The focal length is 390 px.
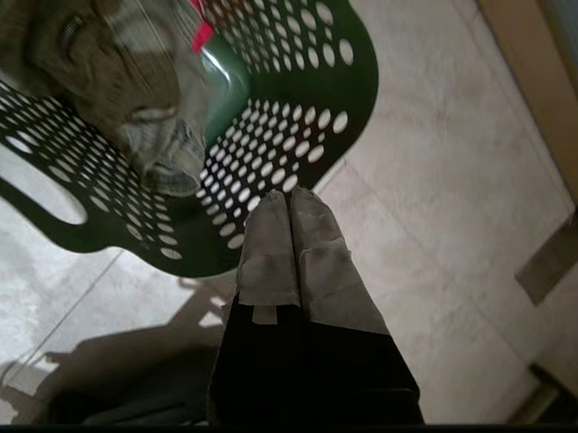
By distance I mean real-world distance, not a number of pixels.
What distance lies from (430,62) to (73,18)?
0.598 metres

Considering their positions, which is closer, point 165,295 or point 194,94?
point 194,94

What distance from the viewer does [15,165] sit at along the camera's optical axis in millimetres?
511

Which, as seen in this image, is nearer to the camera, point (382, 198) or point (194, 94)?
point (194, 94)

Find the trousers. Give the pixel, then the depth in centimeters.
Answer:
[140, 91], 40.4 centimeters

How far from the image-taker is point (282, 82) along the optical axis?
50.0 centimetres

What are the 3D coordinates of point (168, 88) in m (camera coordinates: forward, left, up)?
(0.424, 0.137, 0.145)

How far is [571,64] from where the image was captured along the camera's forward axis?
0.690 metres

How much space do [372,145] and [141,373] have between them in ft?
1.957

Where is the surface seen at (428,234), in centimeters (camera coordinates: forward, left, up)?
(84.5, -29.4, -3.8)

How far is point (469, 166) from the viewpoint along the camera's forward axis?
0.832 meters

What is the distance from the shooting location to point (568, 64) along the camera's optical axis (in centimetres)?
69.9

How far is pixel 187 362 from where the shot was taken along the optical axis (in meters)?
0.709

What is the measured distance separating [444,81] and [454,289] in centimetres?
47.1

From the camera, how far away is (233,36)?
51.4cm

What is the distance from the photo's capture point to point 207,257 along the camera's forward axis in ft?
1.191

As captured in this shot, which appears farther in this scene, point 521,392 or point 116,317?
point 521,392

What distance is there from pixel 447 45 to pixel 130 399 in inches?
34.20
